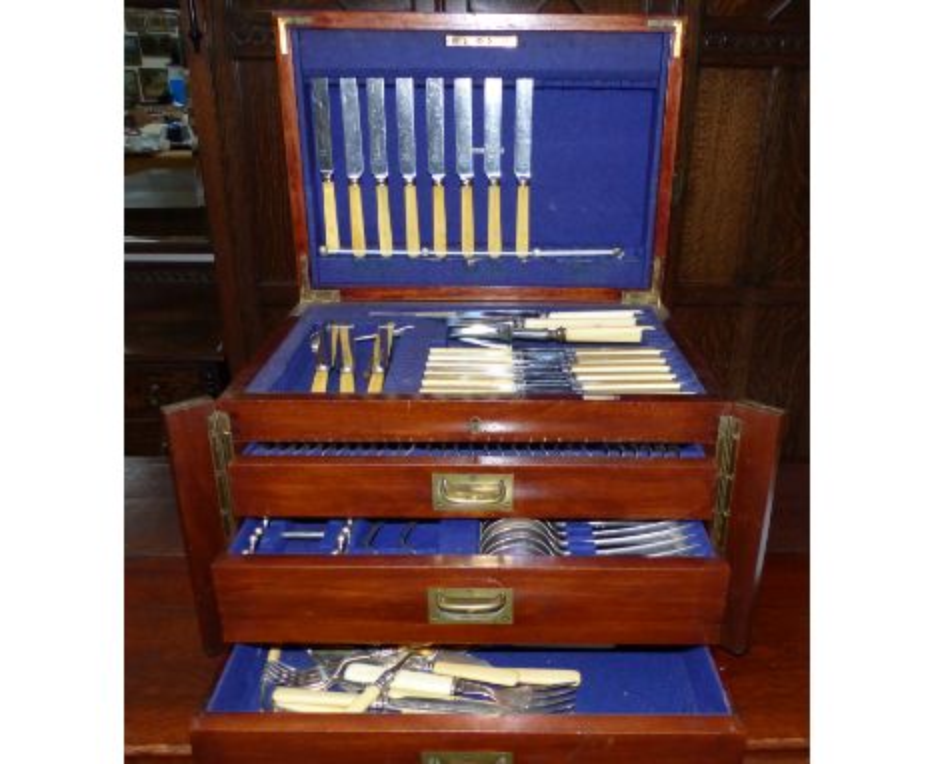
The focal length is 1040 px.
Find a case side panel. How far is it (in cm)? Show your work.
Pixel: (197, 507)
Edges: (187, 401), (213, 653)
Apparent size = √((213 − 187)² + (653 − 401)²) = 253 px
Physical size ≈ 22.8 cm
Depth = focal length × physical size ÷ apparent size = 1040 × 22.8 ÷ 253 = 93.7 cm
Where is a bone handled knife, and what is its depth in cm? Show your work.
Pixel: (409, 161)
Edges: (403, 79), (415, 257)
Apparent size = √((415 − 403)² + (257 − 79)²) = 178 px
Physical size ≈ 19.6 cm
Depth = focal length × physical size ÷ apparent size = 1040 × 19.6 ÷ 178 = 114.5 cm
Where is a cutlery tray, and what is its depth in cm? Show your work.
Pixel: (461, 591)
Edges: (213, 579), (725, 599)
Apparent size = √((725 − 213)² + (599 − 579)²) = 512 px
Physical size ≈ 44.3 cm
Depth = focal length × physical size ÷ apparent size = 1040 × 44.3 ÷ 512 = 90.0 cm
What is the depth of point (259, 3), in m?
1.423
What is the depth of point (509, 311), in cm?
117.0
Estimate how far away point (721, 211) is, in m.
1.575
